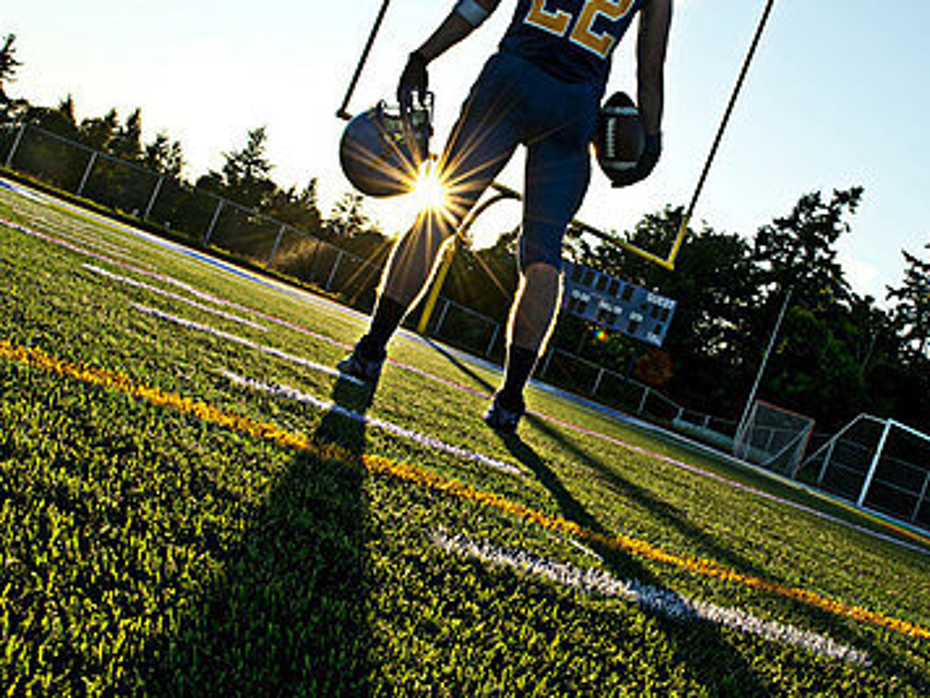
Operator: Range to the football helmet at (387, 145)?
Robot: About 293 centimeters.
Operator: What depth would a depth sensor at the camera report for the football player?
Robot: About 285 centimeters.
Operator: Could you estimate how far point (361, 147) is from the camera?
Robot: About 295 centimeters.
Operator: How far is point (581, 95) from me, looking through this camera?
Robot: About 289 centimeters.
